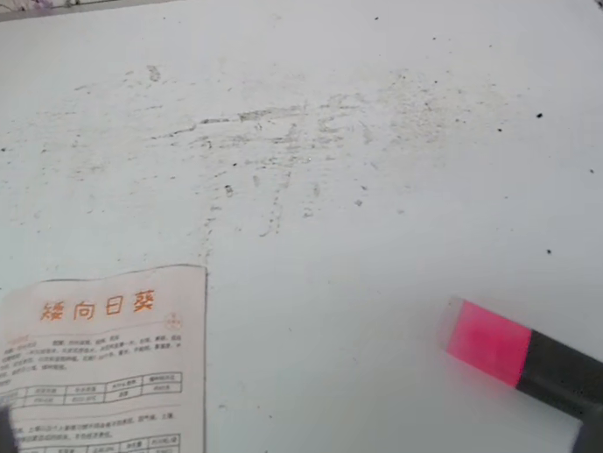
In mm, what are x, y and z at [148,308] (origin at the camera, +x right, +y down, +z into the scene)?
(-81, 38, 321)

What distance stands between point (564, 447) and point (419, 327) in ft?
0.24

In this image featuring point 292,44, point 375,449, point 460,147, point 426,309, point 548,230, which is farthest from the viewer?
point 292,44

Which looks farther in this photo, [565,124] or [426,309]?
[565,124]

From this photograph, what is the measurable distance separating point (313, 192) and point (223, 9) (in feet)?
0.69

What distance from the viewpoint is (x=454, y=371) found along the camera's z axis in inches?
11.63

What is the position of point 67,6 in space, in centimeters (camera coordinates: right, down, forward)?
(-22.7, -19.8, 53.7)

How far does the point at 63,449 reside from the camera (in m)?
0.28

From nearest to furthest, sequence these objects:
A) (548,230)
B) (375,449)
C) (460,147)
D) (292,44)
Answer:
(375,449) → (548,230) → (460,147) → (292,44)

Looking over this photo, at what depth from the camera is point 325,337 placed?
12.12 inches

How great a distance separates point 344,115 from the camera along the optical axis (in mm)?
399

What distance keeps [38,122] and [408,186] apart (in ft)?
0.86

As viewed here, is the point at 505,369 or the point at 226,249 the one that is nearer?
the point at 505,369

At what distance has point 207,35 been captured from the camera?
0.46 metres

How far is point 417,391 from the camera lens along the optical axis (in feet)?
0.95

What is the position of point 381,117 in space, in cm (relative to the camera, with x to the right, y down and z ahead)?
(5.4, -7.0, 39.5)

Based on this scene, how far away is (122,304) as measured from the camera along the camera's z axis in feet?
1.06

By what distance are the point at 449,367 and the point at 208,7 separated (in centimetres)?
33.9

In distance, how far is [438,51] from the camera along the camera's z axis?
431 mm

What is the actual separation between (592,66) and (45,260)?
0.38 metres

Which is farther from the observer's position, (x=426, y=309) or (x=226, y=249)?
(x=226, y=249)

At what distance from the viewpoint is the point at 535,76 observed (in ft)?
1.34
